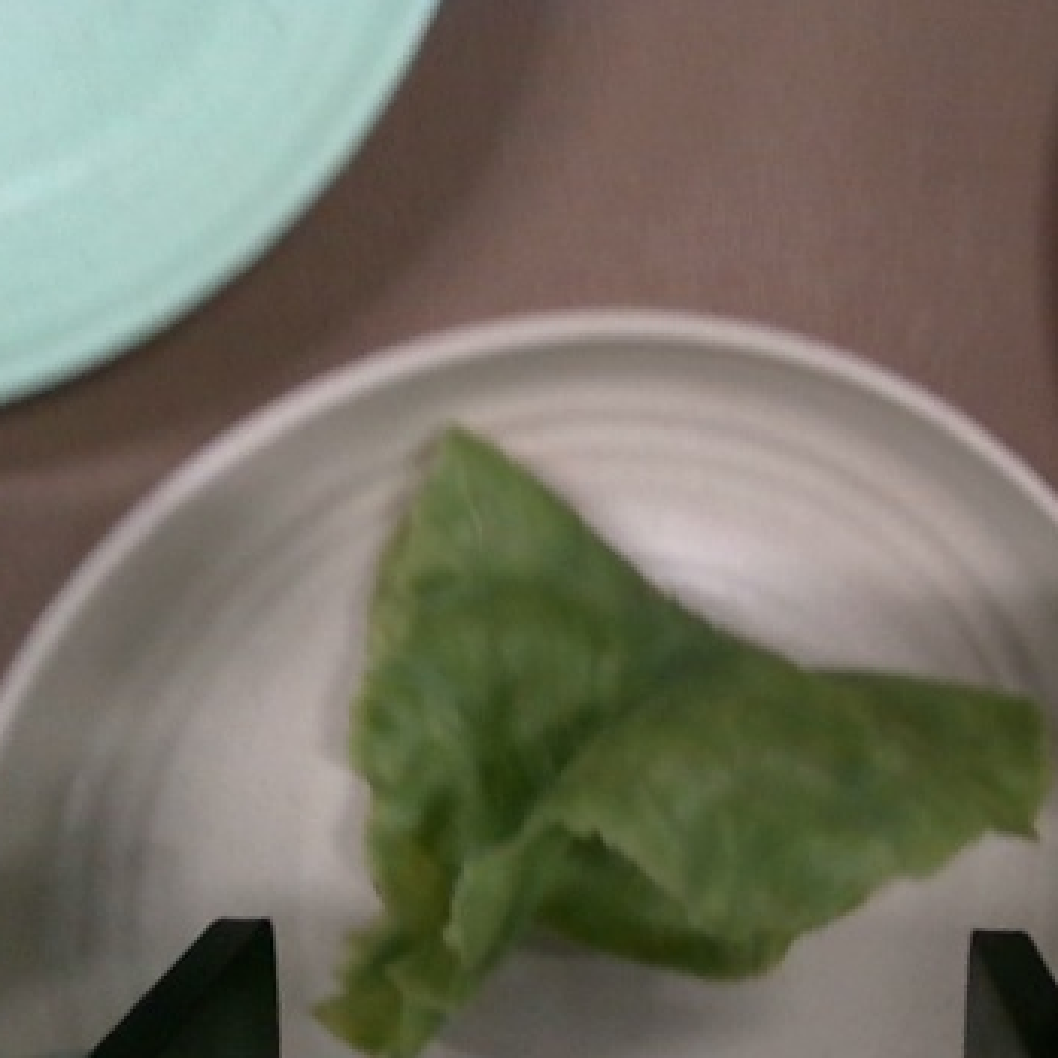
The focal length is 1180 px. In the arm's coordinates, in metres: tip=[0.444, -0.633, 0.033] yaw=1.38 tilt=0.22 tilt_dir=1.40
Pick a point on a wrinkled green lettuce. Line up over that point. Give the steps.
Wrinkled green lettuce: pixel (598, 768)
Going straight down, the gripper lands at: (604, 929)
Offset right in the image ≈ -0.003 m
Offset up in the image ≈ 0.030 m
Image right, in the arm's axes = (cos(yaw), sin(yaw)) = (cos(1.38), sin(1.38)) = (0.190, 0.982)
Image up, in the arm's axes = (-sin(yaw), cos(yaw)) = (-0.982, 0.190)
Move = offset right × image right + offset up × image up = -0.003 × (0.190, 0.982) + 0.030 × (-0.982, 0.190) = (-0.030, 0.003) m
Target = tip + move = (0.444, -0.633) + (-0.030, 0.003) = (0.414, -0.630) m
Distance to move = √((-0.030)² + 0.003²) = 0.030 m
Lined up before moving (within 0.02 m)? 0.030 ≥ 0.02, so no
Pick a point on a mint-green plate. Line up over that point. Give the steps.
Mint-green plate: pixel (53, 50)
Going straight down, the gripper lands at: (604, 929)
Offset right in the image ≈ -0.076 m
Offset up in the image ≈ 0.133 m
Image right, in the arm's axes = (cos(yaw), sin(yaw)) = (cos(1.38), sin(1.38)) = (0.190, 0.982)
Image up, in the arm's axes = (-sin(yaw), cos(yaw)) = (-0.982, 0.190)
Move = offset right × image right + offset up × image up = -0.076 × (0.190, 0.982) + 0.133 × (-0.982, 0.190) = (-0.145, -0.049) m
Target = tip + move = (0.444, -0.633) + (-0.145, -0.049) = (0.299, -0.682) m
Distance to move = √((-0.145)² + (-0.049)²) = 0.153 m
Lined up before moving (within 0.02 m)? 0.153 ≥ 0.02, so no
